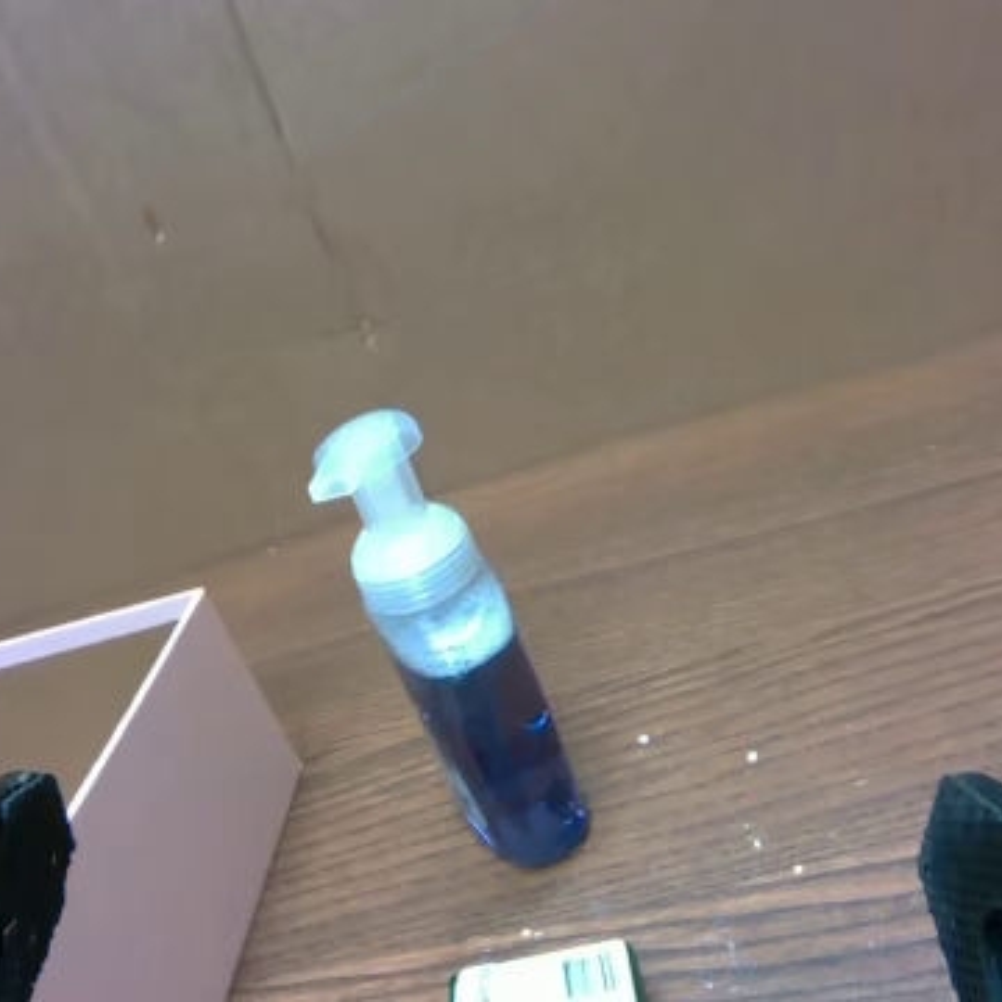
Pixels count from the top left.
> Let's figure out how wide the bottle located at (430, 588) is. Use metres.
Approximately 0.040 metres.
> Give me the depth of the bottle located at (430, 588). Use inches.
It's 11.3 inches away.
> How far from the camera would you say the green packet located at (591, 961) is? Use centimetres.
25.4 centimetres, roughly.
